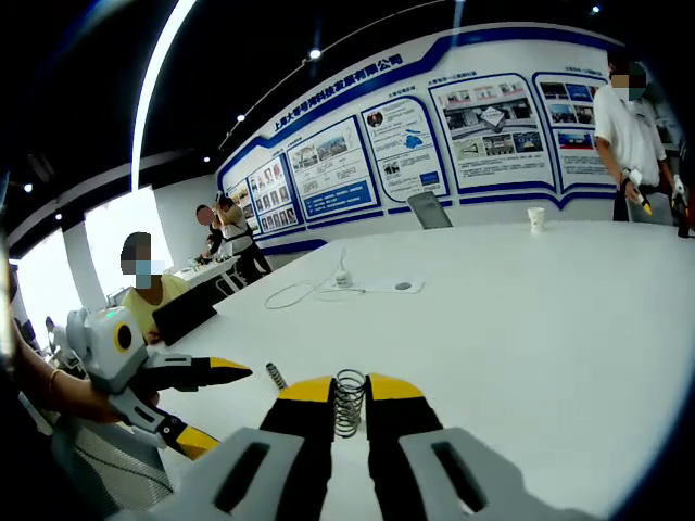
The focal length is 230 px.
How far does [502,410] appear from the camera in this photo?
16.8cm

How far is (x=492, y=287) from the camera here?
40.8 cm

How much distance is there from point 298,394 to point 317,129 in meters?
2.89

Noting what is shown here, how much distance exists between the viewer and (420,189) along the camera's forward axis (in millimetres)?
2066

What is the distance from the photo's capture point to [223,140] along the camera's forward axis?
3335 millimetres

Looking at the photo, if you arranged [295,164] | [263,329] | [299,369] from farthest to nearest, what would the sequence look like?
[295,164] → [263,329] → [299,369]

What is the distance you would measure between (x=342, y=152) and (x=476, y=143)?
1.44 meters

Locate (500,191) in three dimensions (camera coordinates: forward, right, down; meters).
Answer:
(1.632, 1.316, -0.682)

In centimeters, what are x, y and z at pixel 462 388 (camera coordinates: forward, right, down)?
(22.1, 13.1, 14.2)

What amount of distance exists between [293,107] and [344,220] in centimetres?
171.4

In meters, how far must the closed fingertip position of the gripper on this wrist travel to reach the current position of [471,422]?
0.16

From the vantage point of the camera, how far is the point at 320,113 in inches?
88.46

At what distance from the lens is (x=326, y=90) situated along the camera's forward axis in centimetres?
206.7

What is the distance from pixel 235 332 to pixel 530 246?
0.86m

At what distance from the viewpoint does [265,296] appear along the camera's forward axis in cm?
72.2

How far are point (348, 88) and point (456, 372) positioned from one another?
2.70m

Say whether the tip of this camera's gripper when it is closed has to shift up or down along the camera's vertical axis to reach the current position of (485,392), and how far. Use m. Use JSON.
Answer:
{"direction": "down", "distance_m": 0.081}

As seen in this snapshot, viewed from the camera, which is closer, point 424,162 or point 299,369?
point 299,369

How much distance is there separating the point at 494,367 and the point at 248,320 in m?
0.58

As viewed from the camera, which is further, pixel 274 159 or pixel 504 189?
pixel 274 159

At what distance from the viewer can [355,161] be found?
2.31 m

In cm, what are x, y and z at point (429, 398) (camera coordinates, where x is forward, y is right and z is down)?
(22.5, 9.1, 15.3)

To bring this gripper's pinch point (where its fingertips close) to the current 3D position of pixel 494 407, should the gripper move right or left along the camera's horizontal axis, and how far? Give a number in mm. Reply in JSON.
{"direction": "right", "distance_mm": 151}

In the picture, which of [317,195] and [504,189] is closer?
[504,189]

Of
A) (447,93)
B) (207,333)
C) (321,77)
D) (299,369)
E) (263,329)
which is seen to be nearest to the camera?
(299,369)

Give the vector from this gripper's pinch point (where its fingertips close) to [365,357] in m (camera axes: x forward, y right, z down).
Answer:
(0.206, 0.017, 0.076)

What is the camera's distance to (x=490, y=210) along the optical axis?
1758mm
